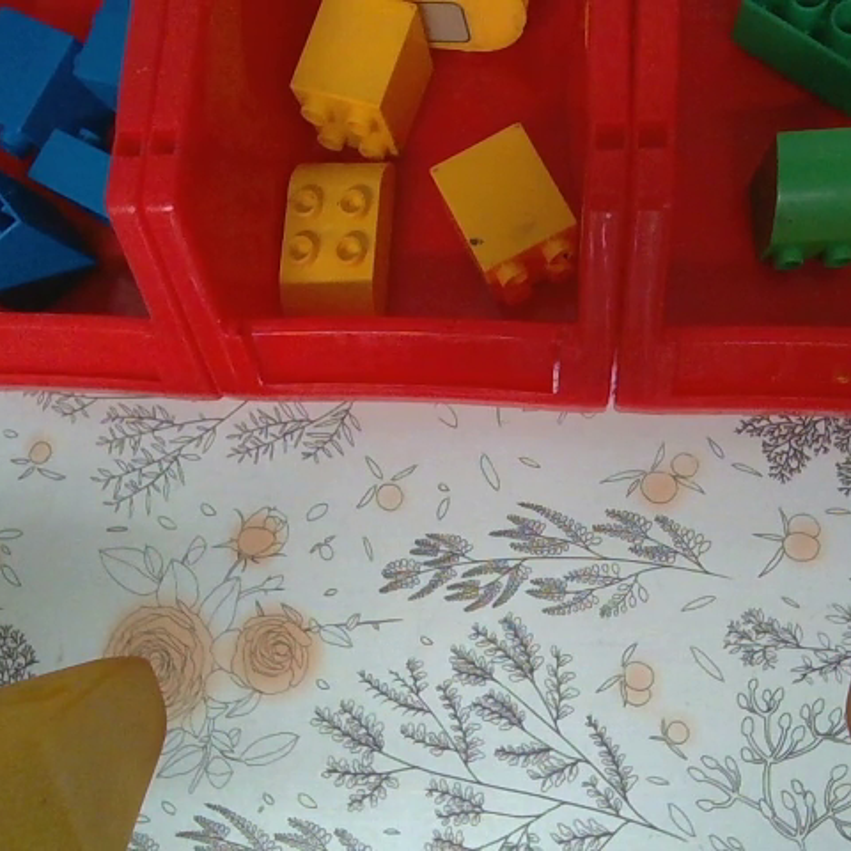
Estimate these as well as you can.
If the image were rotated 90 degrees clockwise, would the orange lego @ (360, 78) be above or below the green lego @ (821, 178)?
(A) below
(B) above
B
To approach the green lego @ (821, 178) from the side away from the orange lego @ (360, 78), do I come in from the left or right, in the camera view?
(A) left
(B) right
B
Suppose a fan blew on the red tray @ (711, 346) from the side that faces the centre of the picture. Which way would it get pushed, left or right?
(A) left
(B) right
B
